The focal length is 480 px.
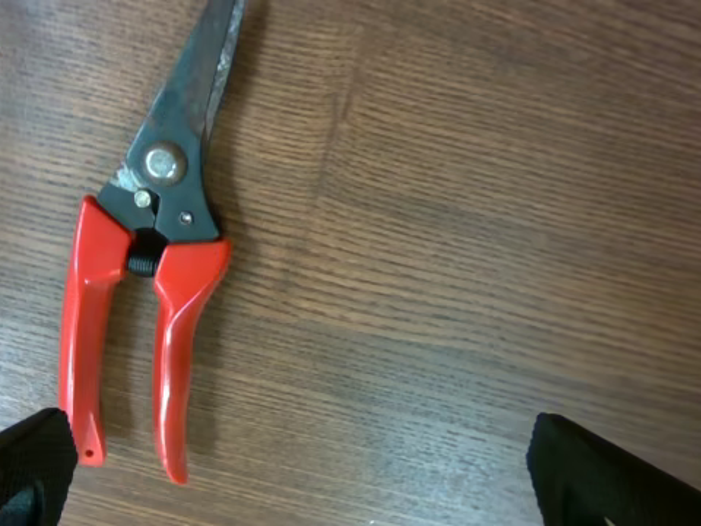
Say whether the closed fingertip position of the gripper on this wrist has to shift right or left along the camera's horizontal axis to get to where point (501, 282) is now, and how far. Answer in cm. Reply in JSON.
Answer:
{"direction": "right", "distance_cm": 6.5}

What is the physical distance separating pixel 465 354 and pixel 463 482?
0.06 metres

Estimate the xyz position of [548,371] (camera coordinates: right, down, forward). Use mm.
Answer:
(76, 42, 191)

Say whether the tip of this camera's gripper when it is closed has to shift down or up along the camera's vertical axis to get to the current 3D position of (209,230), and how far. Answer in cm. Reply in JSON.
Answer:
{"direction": "up", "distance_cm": 4.5}

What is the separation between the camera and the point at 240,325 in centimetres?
17.2

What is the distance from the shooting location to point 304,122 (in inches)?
6.24

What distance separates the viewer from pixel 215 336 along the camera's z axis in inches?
6.77

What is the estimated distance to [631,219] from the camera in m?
0.18

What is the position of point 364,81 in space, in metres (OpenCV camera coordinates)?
(0.004, -0.060, 0.158)

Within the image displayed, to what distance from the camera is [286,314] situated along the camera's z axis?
0.17m

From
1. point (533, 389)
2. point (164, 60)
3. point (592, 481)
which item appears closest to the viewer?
point (592, 481)

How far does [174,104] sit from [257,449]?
132 mm

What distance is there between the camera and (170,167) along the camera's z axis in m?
0.14

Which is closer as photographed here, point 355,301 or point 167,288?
point 167,288

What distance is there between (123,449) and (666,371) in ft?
0.70

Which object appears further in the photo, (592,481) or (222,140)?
(222,140)

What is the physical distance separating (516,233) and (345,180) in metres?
0.06

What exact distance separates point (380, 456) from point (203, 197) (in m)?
0.12

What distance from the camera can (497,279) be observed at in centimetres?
17.9

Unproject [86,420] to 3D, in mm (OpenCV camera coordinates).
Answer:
(-96, 57, 163)

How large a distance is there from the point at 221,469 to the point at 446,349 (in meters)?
0.10

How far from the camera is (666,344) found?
0.634ft

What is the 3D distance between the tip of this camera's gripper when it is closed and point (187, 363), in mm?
82

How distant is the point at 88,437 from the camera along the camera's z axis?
0.539 feet

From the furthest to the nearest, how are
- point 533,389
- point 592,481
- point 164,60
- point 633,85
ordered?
point 533,389 → point 633,85 → point 164,60 → point 592,481

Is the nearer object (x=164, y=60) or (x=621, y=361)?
(x=164, y=60)

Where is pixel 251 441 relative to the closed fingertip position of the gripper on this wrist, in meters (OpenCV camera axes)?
(-0.029, 0.036, 0.089)
